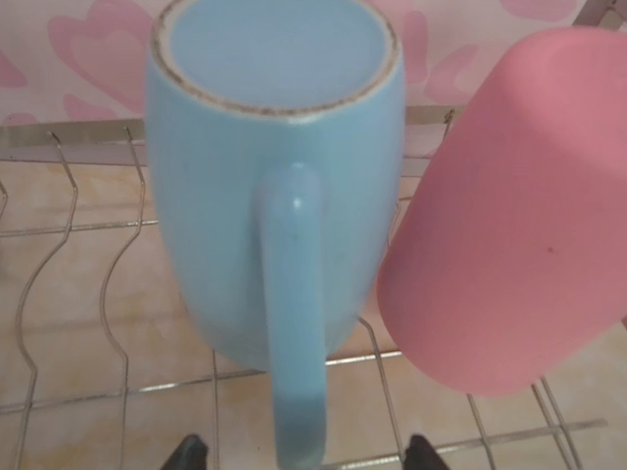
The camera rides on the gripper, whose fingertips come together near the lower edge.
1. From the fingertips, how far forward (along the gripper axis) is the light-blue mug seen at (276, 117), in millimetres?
17 millimetres
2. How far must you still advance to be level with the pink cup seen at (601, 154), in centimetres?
1.8 centimetres
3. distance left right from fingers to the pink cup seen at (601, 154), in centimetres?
right: 6.6 centimetres
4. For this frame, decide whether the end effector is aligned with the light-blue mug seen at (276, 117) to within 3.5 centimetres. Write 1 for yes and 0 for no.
0
